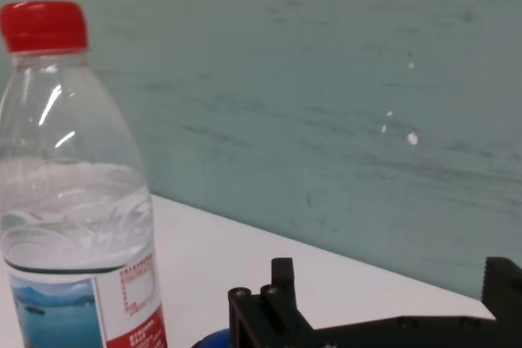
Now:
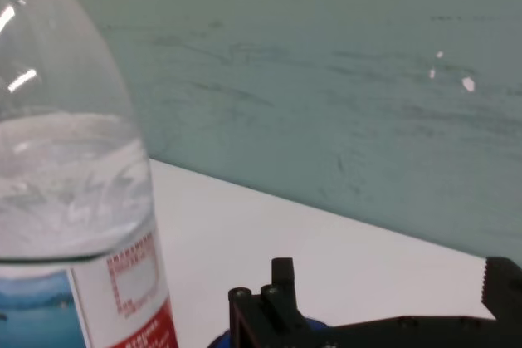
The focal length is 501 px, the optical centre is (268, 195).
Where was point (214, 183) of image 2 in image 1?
[197, 214]
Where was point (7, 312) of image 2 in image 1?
[45, 309]
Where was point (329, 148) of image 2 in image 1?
[299, 186]
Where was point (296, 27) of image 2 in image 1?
[273, 83]
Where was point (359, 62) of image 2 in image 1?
[325, 115]
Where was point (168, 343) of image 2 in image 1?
[159, 338]
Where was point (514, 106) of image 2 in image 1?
[448, 159]
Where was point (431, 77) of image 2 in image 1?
[383, 132]
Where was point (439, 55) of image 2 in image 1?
[389, 114]
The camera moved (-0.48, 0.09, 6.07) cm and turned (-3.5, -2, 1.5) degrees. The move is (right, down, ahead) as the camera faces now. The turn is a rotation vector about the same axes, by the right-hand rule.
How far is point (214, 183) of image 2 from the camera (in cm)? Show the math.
Match in image 1: (197, 214)
Lens distortion: small
Corrected for the turn = (197, 214) rotated by (3.5, 2, -1.5) degrees = (215, 185)
Disparity in y = 185 - 183 = 2 px, too small to triangulate
Depth ≈ 54.8 cm
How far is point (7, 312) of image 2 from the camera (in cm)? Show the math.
Match in image 1: (45, 309)
Lens distortion: small
Corrected for the turn = (45, 309) rotated by (3.5, 2, -1.5) degrees = (71, 281)
Disparity in x = 71 - 7 = 64 px
Pixels from centre = 71 - 268 = -197 px
Depth = (focal length · move right - pixels from centre · move ahead) / disparity = (501 · (-0.48) - (-197) · 6.07) / 64 = (-240.48 - (-1195.79)) / 64 = 955.31 / 64 = 14.9 cm
